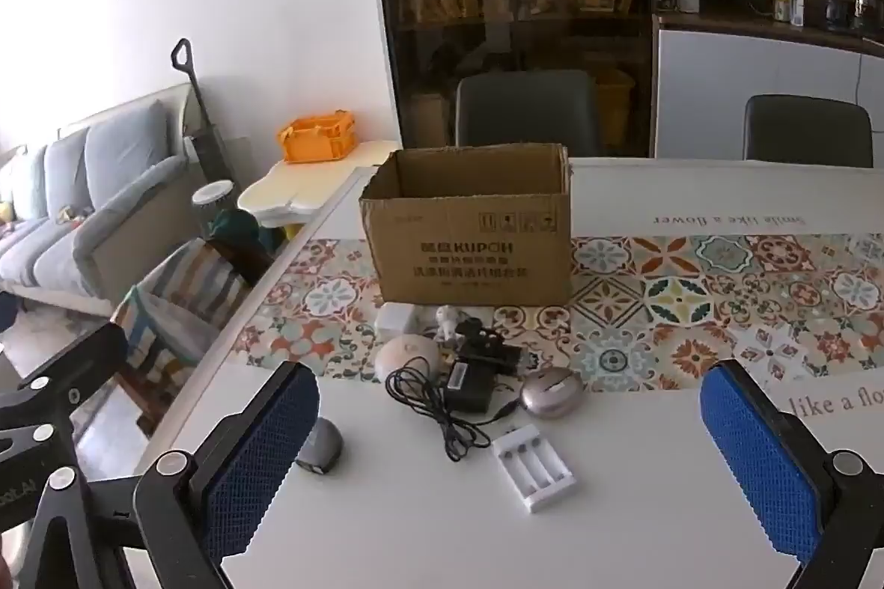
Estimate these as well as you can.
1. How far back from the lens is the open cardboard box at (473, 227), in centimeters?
49.1 cm
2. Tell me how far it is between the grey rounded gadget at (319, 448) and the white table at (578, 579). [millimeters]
248 mm
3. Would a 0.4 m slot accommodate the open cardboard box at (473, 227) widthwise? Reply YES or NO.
YES
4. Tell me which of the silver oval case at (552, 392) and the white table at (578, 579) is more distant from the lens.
The silver oval case
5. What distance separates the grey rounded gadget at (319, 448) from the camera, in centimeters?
35.9 cm
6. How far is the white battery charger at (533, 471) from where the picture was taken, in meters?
0.356 m
